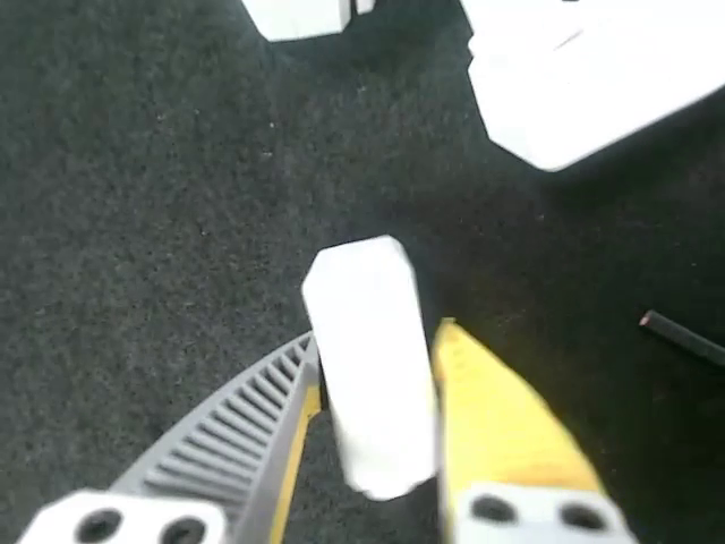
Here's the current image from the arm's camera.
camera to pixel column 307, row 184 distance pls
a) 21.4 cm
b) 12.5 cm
b)
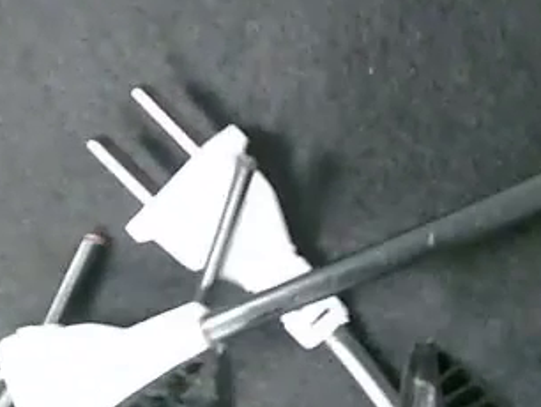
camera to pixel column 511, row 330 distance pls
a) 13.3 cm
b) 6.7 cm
a)
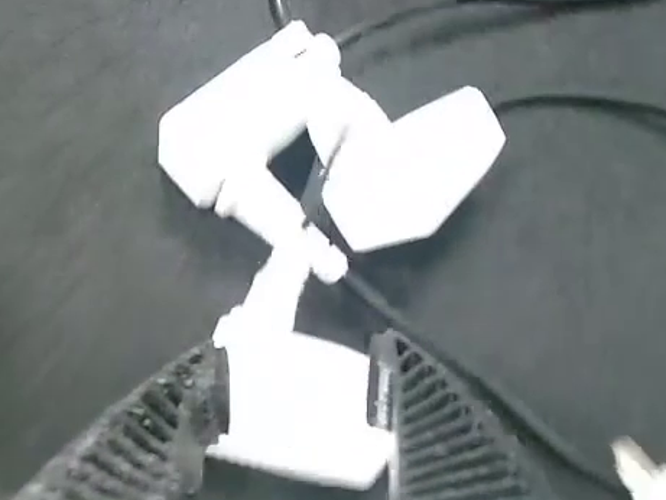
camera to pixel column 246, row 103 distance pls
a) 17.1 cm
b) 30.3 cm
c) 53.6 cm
a)
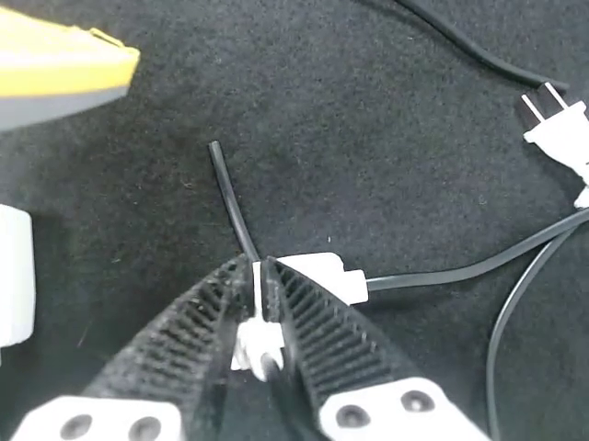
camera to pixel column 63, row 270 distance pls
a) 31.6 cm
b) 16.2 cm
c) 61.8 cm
b)
